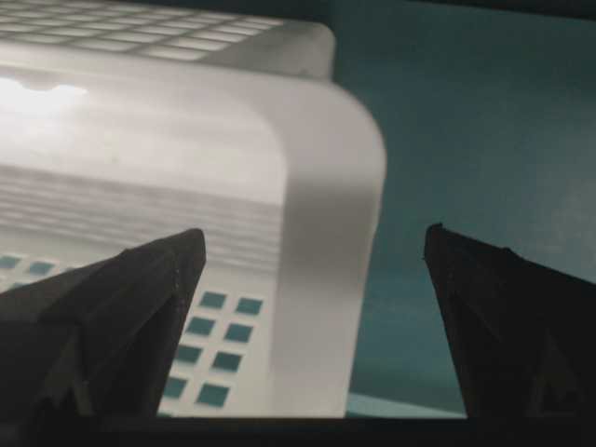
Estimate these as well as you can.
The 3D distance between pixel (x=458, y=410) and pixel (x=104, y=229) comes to 17.5 centimetres.
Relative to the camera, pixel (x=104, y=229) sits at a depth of 25.9 centimetres.
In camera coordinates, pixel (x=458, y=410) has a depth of 27.0 centimetres.
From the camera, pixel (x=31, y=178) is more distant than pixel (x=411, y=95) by 4.4 centimetres.
